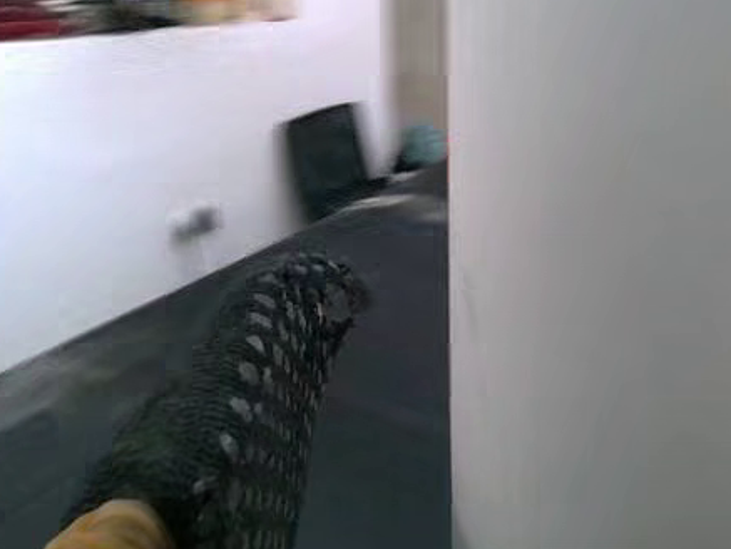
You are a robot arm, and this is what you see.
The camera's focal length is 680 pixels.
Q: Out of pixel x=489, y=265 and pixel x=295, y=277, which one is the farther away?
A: It would be pixel x=295, y=277.
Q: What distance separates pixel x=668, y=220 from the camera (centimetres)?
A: Maybe 4.4 cm.
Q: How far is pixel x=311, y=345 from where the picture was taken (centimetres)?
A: I'd estimate 8.6 cm.
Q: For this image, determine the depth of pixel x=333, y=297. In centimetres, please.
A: That's 9.2 cm.
